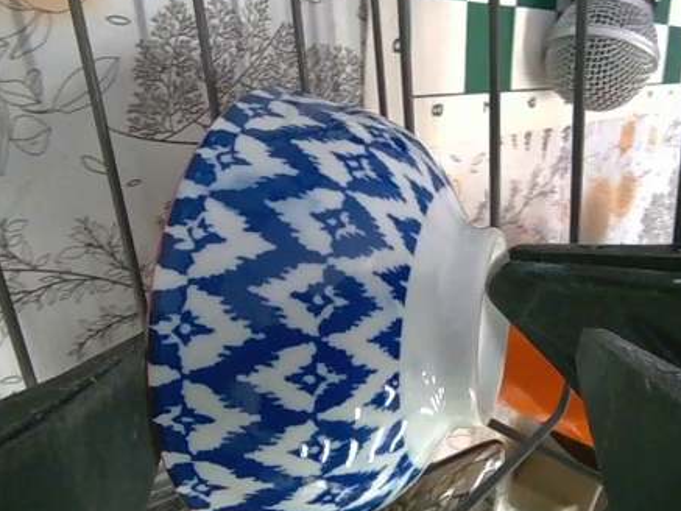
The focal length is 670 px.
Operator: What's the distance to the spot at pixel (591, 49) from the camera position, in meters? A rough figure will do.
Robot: Relative to the camera, the spot at pixel (591, 49) sits at a depth of 0.28 meters.
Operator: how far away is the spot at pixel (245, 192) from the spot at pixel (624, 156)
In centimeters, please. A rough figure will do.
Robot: The segment joining the spot at pixel (624, 156) and the spot at pixel (245, 192) has a length of 35 centimeters.
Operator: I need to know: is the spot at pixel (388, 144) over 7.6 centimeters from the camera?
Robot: Yes
